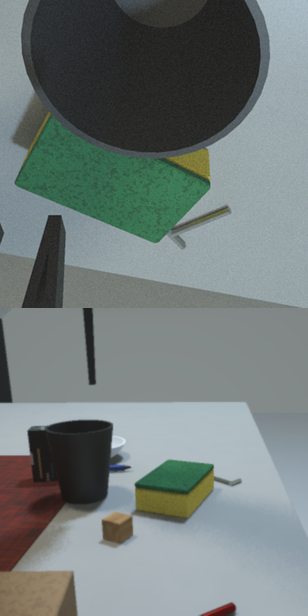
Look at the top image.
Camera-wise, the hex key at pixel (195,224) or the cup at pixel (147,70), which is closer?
the cup
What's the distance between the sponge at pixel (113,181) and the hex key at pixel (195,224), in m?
around 0.092 m
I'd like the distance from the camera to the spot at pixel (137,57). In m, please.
around 0.214 m
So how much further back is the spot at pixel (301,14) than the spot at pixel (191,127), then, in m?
around 0.051 m
